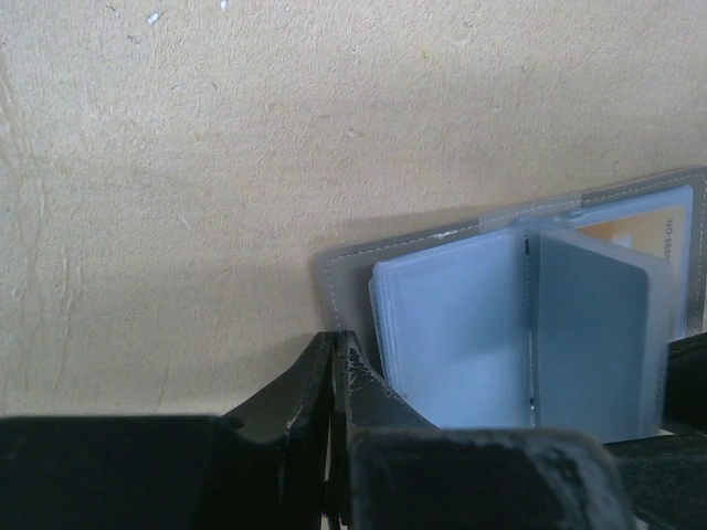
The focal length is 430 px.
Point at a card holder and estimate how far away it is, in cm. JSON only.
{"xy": [524, 325], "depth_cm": 16.2}
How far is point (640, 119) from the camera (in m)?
0.16
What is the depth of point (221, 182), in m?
0.14
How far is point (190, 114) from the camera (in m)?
0.13
